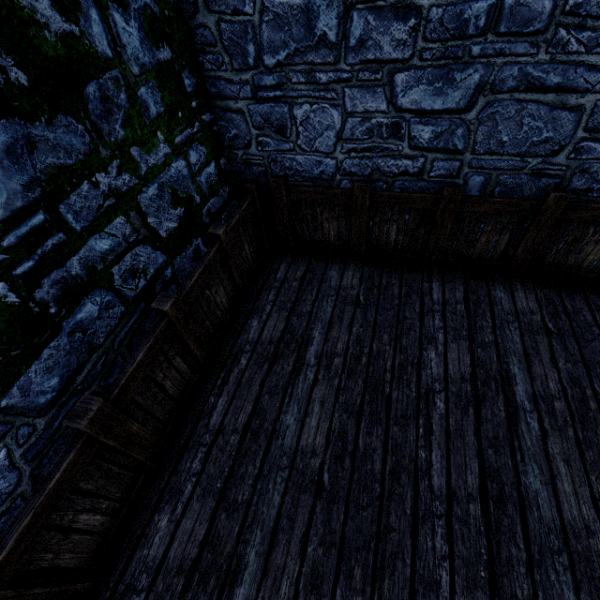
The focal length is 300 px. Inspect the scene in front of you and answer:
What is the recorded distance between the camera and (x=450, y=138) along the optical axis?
9.25 ft

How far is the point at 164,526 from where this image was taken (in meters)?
2.37

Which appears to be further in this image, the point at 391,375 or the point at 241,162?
the point at 241,162

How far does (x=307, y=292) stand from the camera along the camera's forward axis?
12.7 feet

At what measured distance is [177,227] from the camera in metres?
2.96

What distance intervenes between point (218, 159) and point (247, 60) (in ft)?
3.33

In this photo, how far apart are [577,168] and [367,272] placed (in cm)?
222

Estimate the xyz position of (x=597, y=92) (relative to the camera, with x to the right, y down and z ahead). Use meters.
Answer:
(2.30, -1.60, 2.32)

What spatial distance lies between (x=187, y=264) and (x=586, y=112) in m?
3.77

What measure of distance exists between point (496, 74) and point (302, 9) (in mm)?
1645

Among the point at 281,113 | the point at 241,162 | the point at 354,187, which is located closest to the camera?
the point at 281,113

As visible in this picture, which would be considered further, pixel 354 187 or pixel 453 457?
pixel 354 187

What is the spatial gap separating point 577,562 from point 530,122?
3340 millimetres

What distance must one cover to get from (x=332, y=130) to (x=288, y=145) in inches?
20.4

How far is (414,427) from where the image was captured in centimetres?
267

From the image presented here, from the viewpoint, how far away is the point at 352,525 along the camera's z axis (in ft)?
7.43

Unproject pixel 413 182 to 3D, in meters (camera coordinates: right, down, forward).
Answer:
(1.22, -1.26, 3.22)

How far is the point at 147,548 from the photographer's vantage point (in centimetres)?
229

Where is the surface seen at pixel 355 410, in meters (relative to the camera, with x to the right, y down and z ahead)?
(0.52, 1.04, 2.82)

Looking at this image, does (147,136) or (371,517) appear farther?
(147,136)

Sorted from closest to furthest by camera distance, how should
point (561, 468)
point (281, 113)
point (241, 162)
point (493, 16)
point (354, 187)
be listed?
1. point (493, 16)
2. point (561, 468)
3. point (281, 113)
4. point (354, 187)
5. point (241, 162)

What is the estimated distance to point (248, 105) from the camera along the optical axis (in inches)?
122

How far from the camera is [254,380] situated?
3.12 metres
